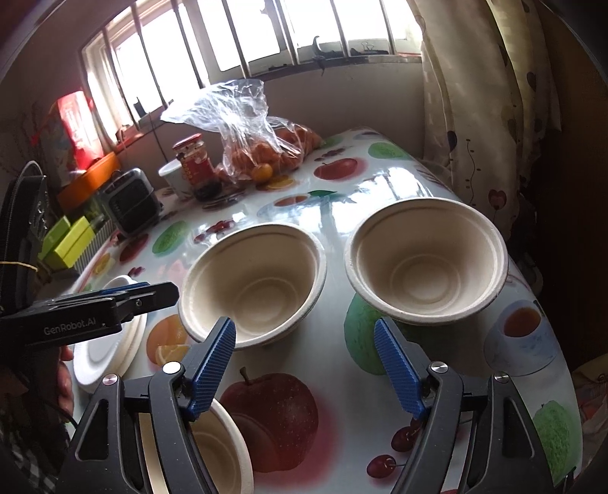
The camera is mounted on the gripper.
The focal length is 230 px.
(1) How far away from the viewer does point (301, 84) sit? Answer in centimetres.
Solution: 50.2 cm.
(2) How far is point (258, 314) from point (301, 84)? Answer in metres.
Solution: That's roughly 0.596 m.
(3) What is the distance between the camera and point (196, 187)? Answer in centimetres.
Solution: It's about 43.5 cm away.
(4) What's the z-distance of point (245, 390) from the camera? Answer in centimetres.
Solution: Close to 16.3 cm.
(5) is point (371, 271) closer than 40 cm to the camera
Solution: Yes
